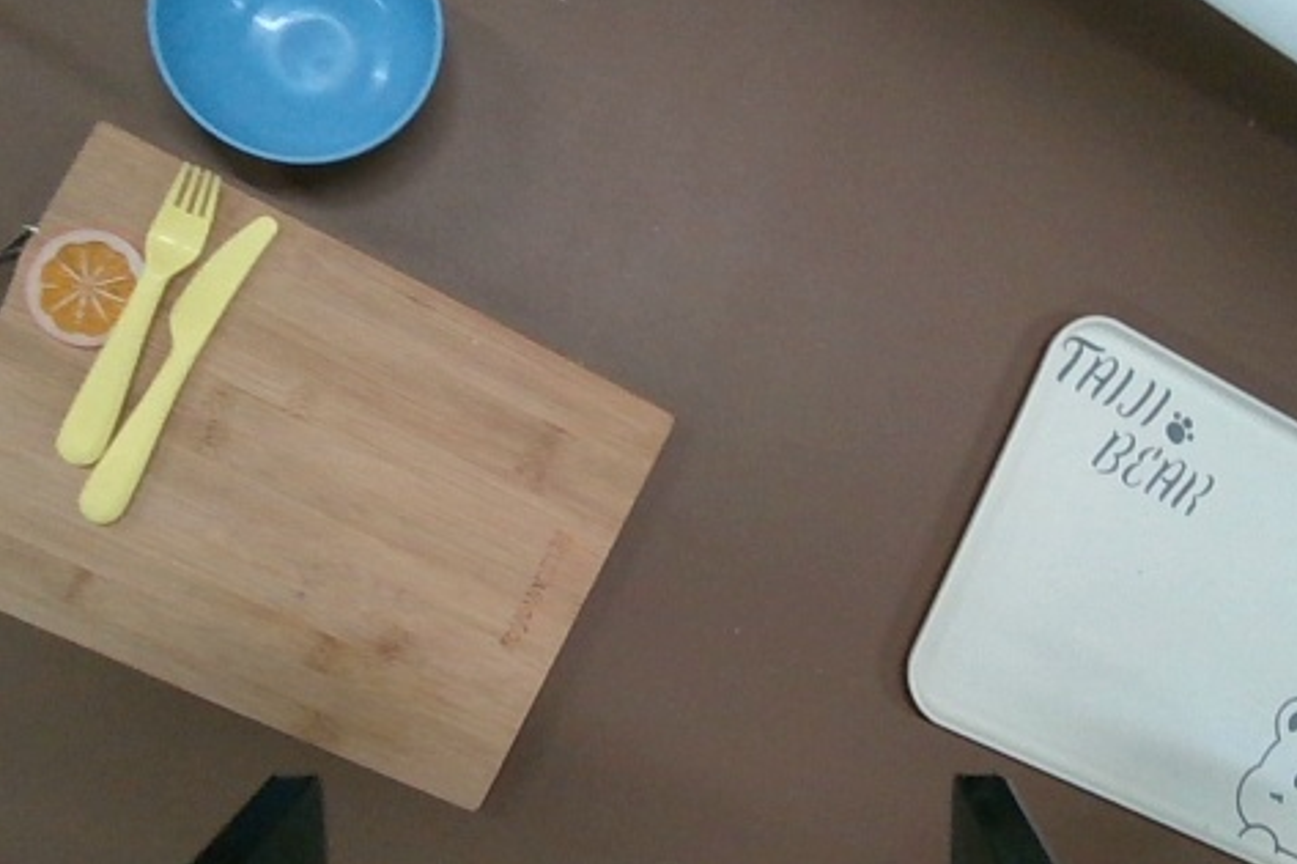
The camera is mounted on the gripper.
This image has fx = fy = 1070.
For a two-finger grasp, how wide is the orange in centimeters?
4.9 cm.
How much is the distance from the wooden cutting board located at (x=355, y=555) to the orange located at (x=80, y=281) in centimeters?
19.0 cm.
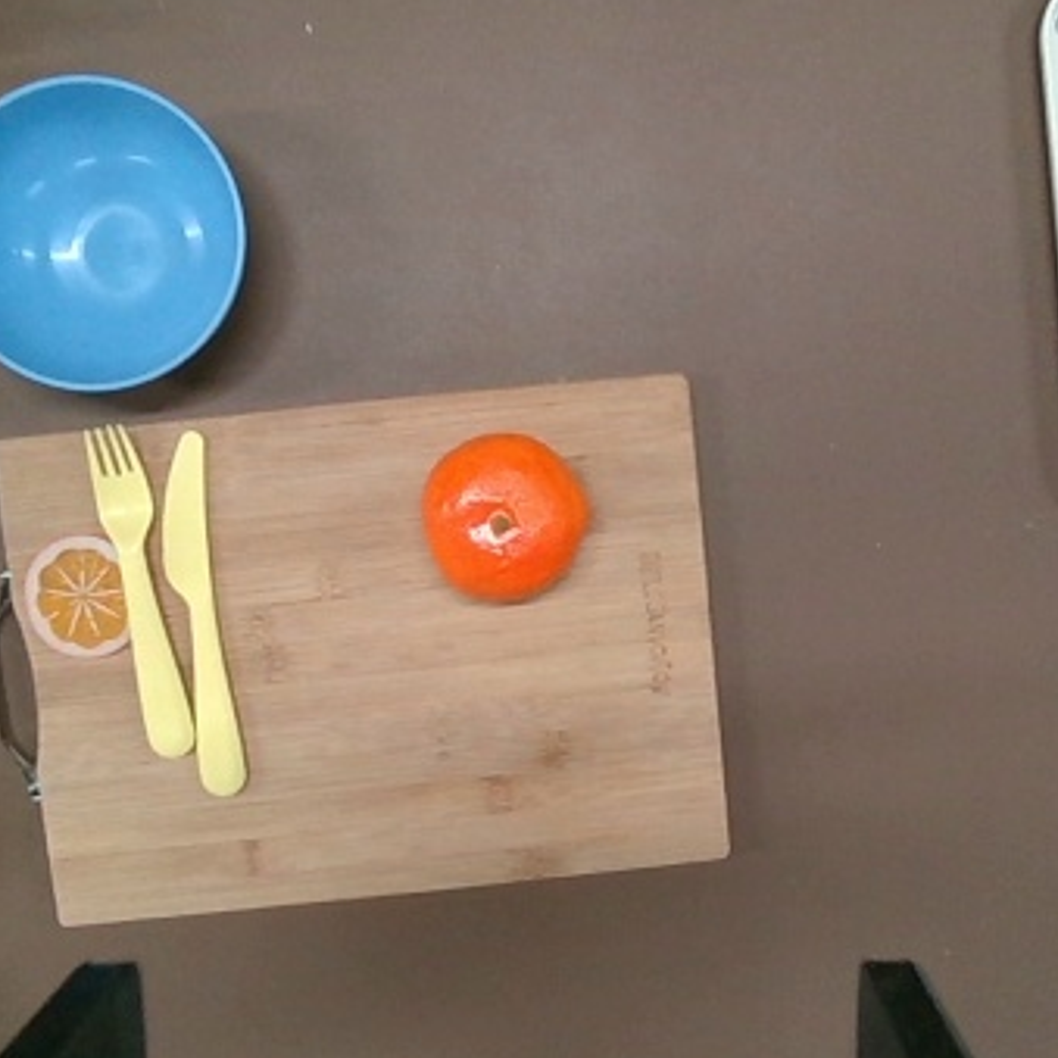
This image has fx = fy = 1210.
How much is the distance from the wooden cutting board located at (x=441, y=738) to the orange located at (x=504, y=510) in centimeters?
13.1 cm.
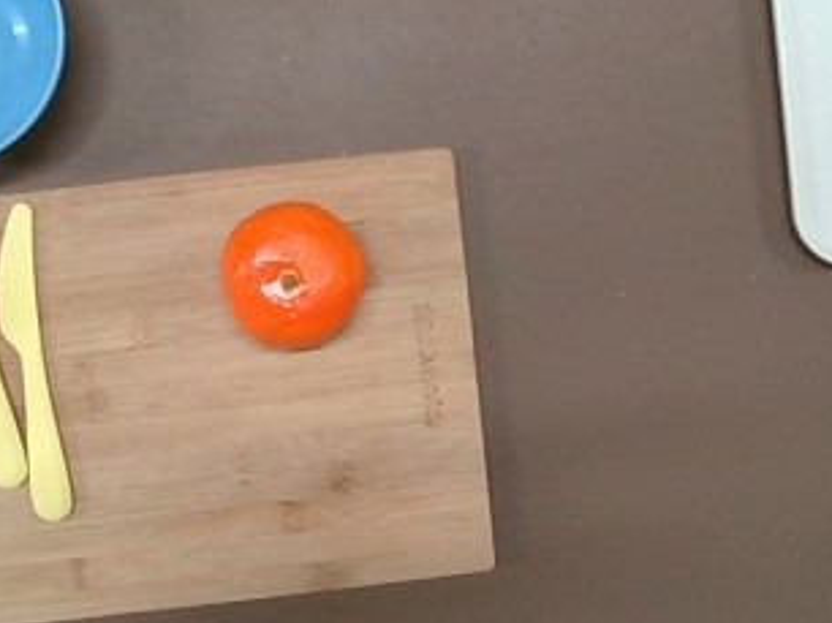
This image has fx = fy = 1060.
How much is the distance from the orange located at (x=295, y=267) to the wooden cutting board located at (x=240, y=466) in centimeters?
13.1 cm.
